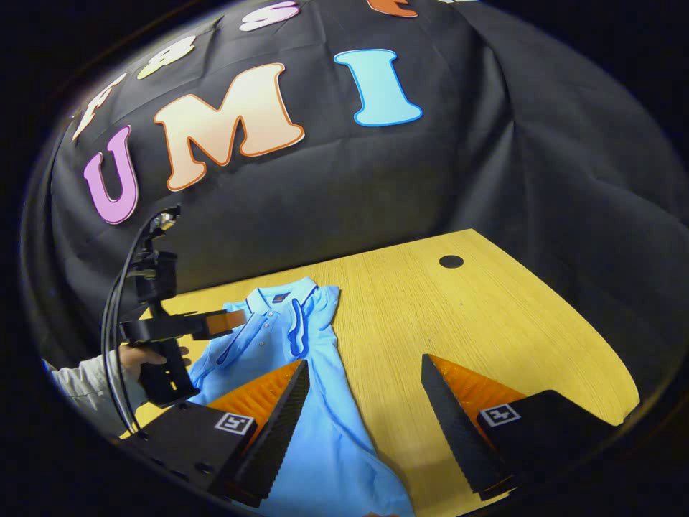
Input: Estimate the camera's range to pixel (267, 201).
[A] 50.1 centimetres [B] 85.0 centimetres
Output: A
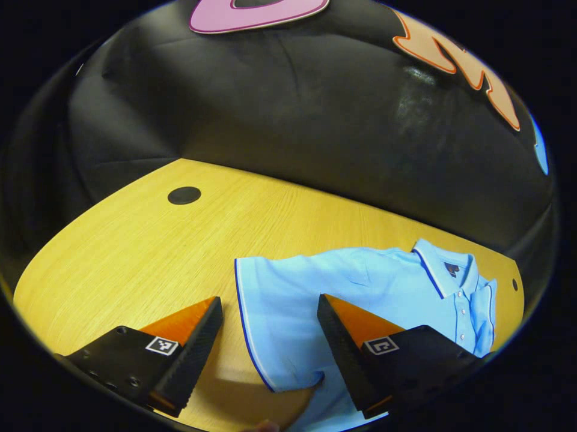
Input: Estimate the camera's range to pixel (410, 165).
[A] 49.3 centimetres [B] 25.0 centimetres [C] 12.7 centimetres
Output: B
